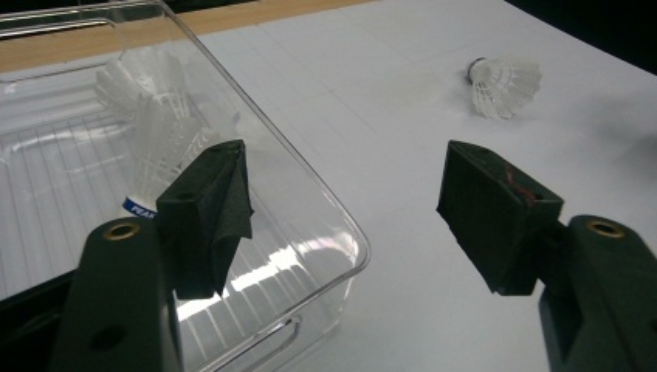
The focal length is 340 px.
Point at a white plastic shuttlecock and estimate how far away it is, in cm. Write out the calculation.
Position in the image: (505, 78)
Opposite edges: (505, 58), (505, 118)
Apparent size = 118 - 58 = 60 px
Real size ≈ 5.8 cm
Distance from the camera = focal length × real size / apparent size = 340 × 5.8 / 60 = 32.9 cm
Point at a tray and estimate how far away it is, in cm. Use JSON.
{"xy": [265, 292], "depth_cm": 19.6}
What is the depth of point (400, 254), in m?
0.22
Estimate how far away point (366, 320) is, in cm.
19.3
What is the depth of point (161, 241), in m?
0.07
